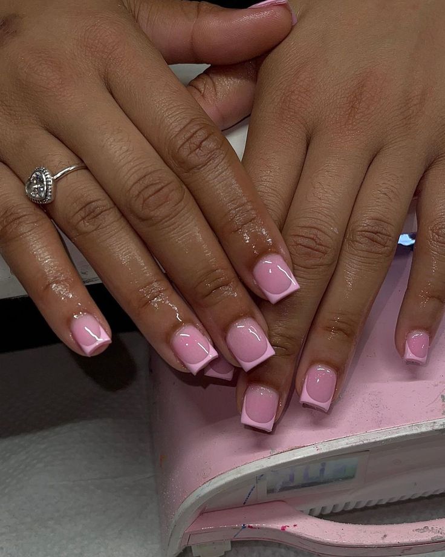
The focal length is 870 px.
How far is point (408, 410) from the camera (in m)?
0.262
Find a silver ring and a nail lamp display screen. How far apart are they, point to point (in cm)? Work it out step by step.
Silver ring: pixel (46, 183), depth ≈ 26.2 cm
Nail lamp display screen: pixel (311, 474), depth ≈ 27.5 cm
Difference across the image ≈ 12.2 cm
Depth difference = 27.5 − 26.2 = 1.3 cm
Straight-line distance = √(difference across the image² + depth difference²) = √(12.2² + 1.3²) = 12.3 cm
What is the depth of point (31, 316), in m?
0.369
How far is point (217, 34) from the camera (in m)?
0.284
